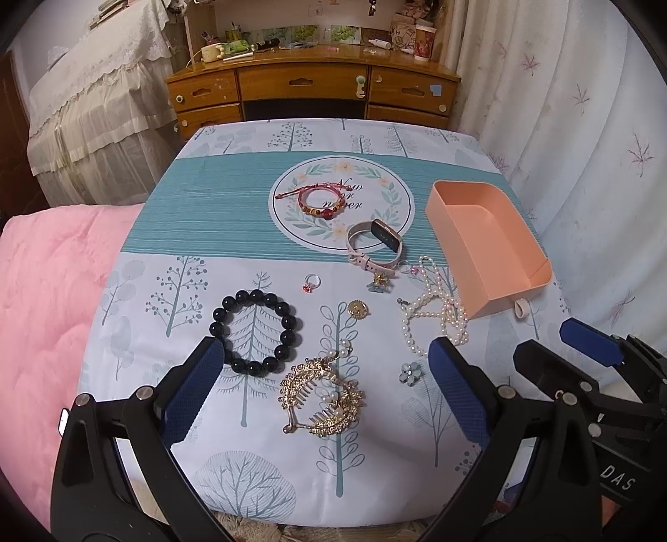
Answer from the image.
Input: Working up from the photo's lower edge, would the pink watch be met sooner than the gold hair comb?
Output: no
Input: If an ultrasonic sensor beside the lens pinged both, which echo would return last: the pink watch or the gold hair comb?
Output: the pink watch
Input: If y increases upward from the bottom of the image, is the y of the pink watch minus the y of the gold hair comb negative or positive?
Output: positive
